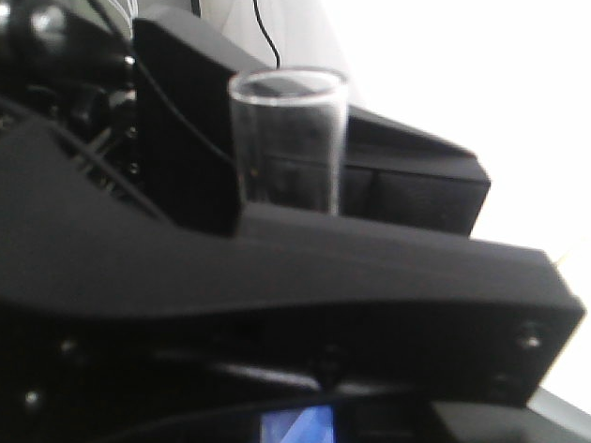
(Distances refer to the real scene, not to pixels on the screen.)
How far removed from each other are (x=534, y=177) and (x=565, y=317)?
66.0cm

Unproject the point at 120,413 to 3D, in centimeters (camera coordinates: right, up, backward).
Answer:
(-2.4, -2.7, -6.7)

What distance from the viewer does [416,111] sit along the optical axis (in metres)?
0.75

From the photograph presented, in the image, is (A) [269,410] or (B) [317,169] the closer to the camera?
(A) [269,410]

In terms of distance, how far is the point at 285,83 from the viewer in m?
0.11

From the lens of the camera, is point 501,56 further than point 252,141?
Yes

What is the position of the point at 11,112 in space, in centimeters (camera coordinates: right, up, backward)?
(-12.0, 4.6, -19.9)

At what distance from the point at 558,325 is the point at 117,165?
0.20 meters

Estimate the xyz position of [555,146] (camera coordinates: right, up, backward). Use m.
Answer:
(0.344, 0.099, -0.617)

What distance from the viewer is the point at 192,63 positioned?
162mm

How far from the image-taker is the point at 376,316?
6.4 cm

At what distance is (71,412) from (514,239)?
0.65 metres

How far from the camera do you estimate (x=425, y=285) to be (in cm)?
6.5

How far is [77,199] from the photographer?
0.230ft

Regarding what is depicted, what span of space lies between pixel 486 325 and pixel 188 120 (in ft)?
0.46

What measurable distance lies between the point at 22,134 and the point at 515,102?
67.5 cm

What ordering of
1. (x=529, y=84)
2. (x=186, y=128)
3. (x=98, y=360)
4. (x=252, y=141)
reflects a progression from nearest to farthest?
(x=98, y=360)
(x=252, y=141)
(x=186, y=128)
(x=529, y=84)

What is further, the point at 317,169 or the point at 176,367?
the point at 317,169

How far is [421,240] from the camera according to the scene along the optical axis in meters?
0.07

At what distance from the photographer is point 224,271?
64mm

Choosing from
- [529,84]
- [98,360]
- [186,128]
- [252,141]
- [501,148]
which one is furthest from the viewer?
[501,148]

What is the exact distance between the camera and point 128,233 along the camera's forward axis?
0.07m
